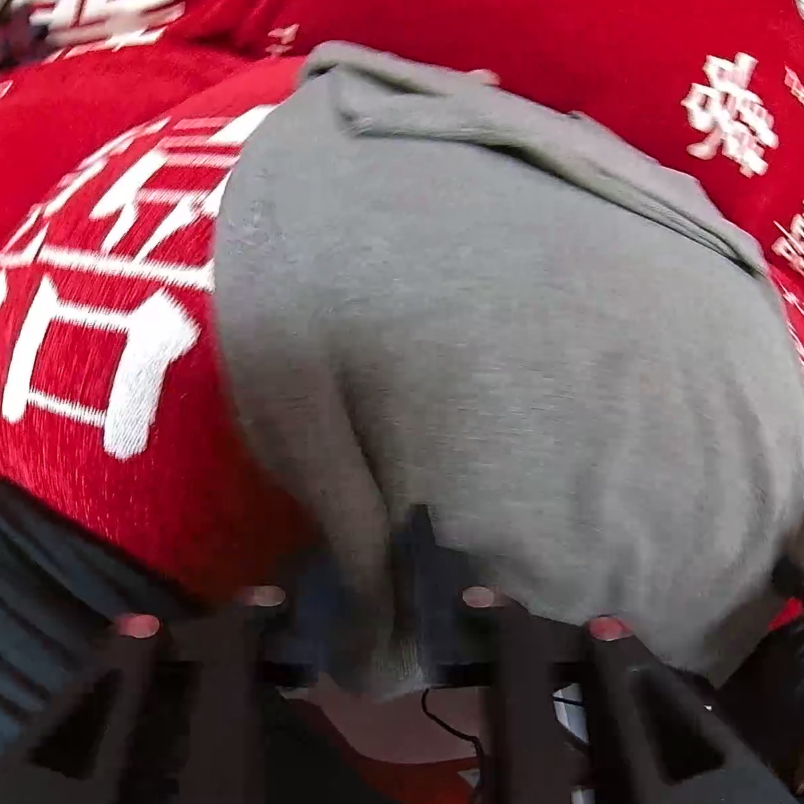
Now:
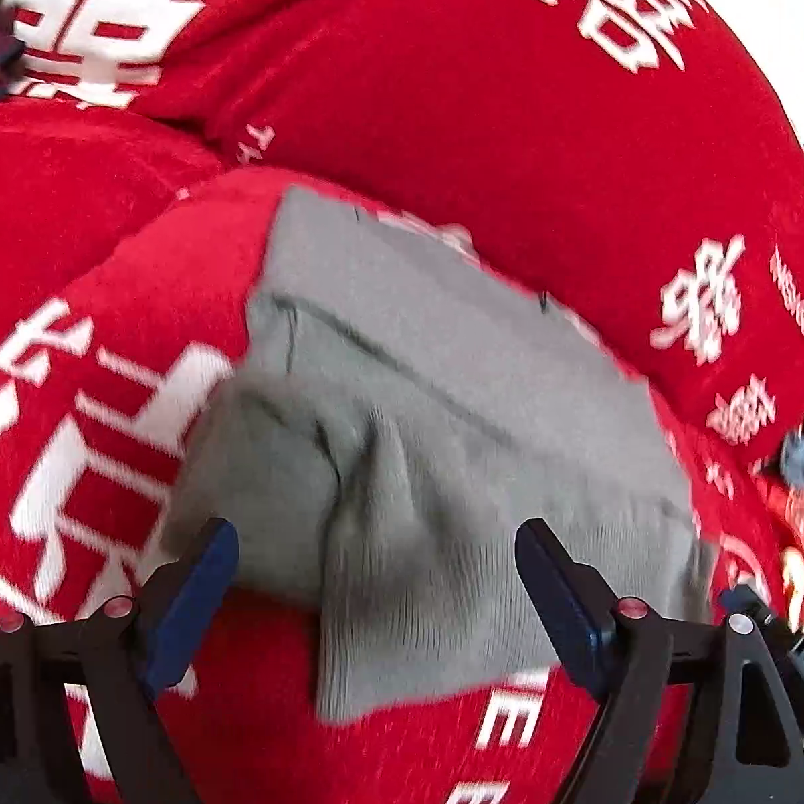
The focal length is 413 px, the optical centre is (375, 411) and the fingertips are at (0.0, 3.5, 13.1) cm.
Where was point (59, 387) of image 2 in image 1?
[139, 146]
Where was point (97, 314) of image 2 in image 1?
[168, 119]
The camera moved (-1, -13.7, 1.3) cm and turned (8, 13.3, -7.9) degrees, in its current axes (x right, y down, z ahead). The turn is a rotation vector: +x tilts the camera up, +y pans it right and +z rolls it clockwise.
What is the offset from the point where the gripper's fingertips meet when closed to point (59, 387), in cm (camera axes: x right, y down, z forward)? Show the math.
Match in image 1: (139, 146)
Lens distortion: too large to triangulate
Depth ≈ 14.5 cm
Right of the camera ≈ -14.2 cm
Down from the camera ≈ -1.1 cm
Offset = (right, down, depth) - fingertips = (-14.2, -1.1, 14.5) - (0.0, 3.5, 13.1) = (-14.2, -4.6, 1.4) cm
Between the fingers? no
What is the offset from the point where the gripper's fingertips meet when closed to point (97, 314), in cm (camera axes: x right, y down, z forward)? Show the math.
Match in image 1: (168, 119)
Lens distortion: too large to triangulate
Depth ≈ 17.8 cm
Right of the camera ≈ -14.7 cm
Down from the camera ≈ -5.1 cm
Offset = (right, down, depth) - fingertips = (-14.7, -5.1, 17.8) - (0.0, 3.5, 13.1) = (-14.7, -8.6, 4.7) cm
Between the fingers? no
